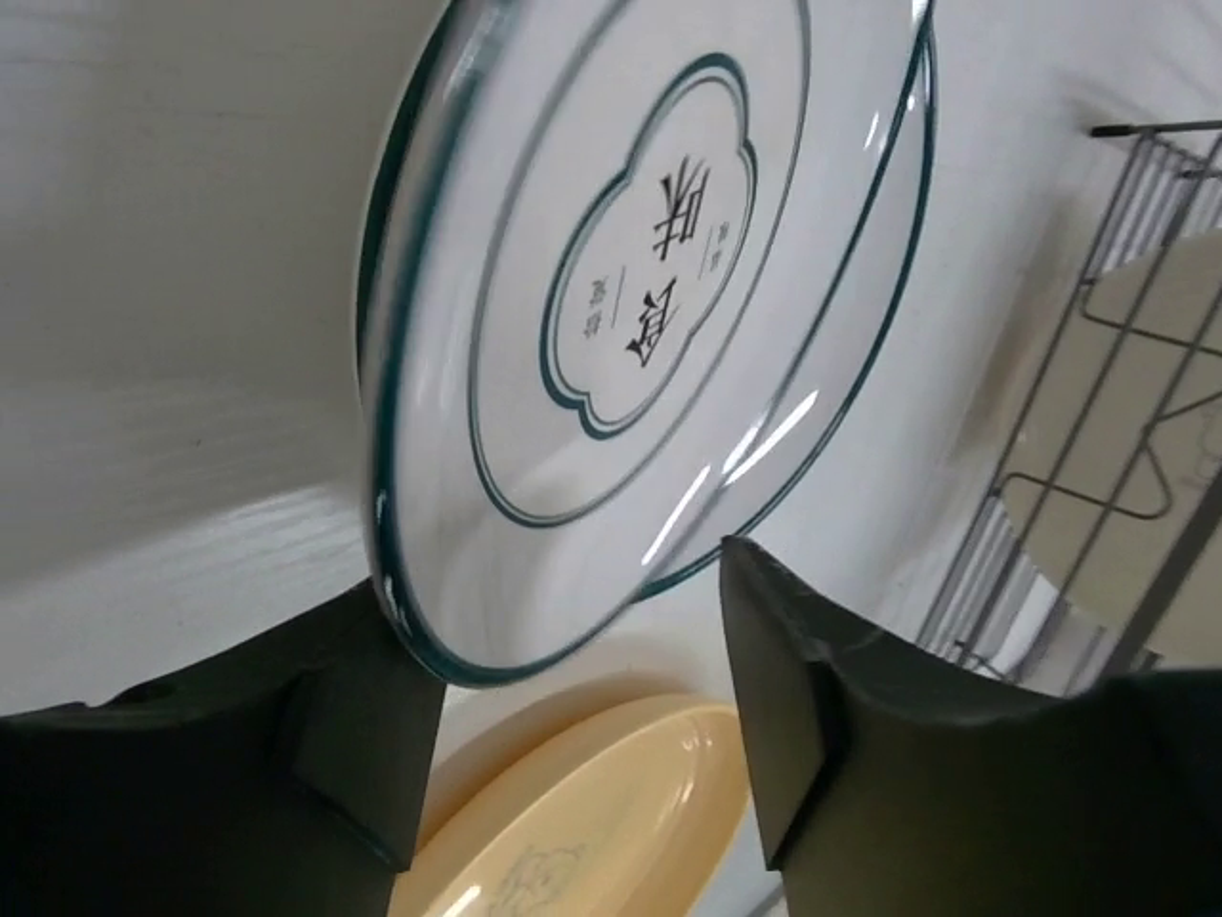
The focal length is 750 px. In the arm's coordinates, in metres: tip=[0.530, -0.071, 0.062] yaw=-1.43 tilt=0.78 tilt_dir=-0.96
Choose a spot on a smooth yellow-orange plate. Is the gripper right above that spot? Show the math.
Smooth yellow-orange plate: pixel (617, 816)
Where the gripper would land: (532, 510)
Offset right in the image ≈ 0.044 m
Offset up in the image ≈ -0.188 m
Image right, in the arm's axes = (cos(yaw), sin(yaw)) = (cos(-1.43), sin(-1.43)) = (0.140, -0.990)
Image up, in the arm's axes = (-sin(yaw), cos(yaw)) = (0.990, 0.140)
Move = offset right × image right + offset up × image up = 0.044 × (0.140, -0.990) + (-0.188) × (0.990, 0.140) = (-0.180, -0.070) m
Target = tip + move = (0.530, -0.071) + (-0.180, -0.070) = (0.350, -0.141) m
Distance to move = √((-0.180)² + (-0.070)²) = 0.193 m
Lined up (within 0.02 m)? 0.193 ≥ 0.02, so no
